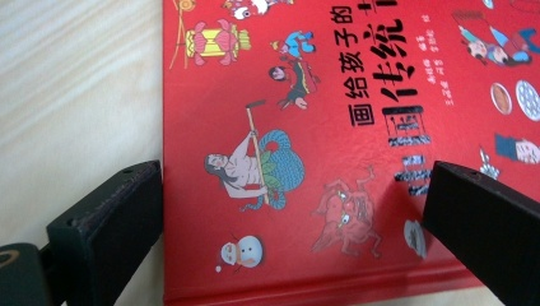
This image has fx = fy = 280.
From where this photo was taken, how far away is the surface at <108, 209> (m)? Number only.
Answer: 0.060
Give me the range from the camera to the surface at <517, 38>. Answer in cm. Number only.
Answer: 11.9
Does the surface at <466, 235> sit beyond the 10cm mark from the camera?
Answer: No.
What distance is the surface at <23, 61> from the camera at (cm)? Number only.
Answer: 11.2
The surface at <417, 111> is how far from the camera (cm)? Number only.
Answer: 10.3
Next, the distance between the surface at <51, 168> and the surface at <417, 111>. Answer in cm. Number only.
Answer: 13.8
